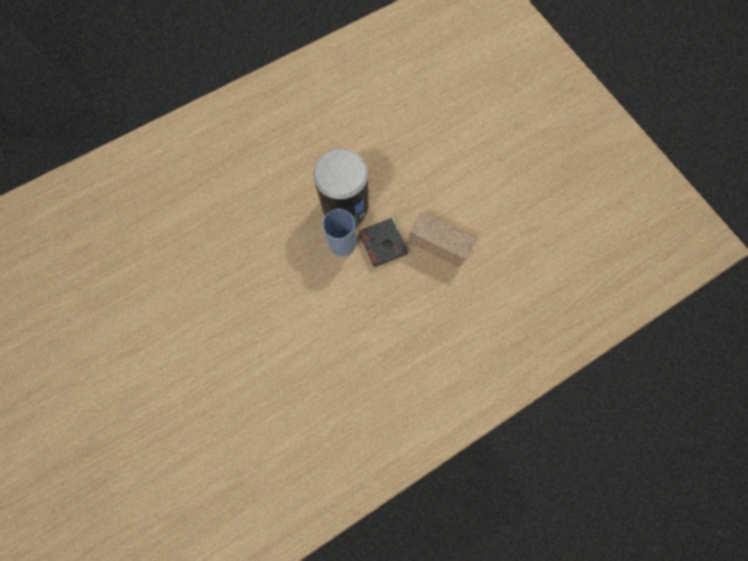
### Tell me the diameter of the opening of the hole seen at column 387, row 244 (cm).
1.7 cm.

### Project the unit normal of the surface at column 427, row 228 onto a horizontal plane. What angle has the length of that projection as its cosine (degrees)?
90 degrees.

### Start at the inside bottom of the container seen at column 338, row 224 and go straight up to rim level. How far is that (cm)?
7.3 cm.

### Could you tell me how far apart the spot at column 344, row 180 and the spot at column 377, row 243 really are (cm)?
11.9 cm.

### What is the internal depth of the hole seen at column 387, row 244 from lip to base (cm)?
0.8 cm.

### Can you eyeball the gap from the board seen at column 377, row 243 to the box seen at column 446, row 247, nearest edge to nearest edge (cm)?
0.8 cm.

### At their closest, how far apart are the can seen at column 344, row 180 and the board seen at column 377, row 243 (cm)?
1.3 cm.

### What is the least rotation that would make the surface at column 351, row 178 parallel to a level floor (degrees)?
0 degrees.

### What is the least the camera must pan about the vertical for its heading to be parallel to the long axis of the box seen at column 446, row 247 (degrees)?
63 degrees.

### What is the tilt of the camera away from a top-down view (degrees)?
14 degrees.

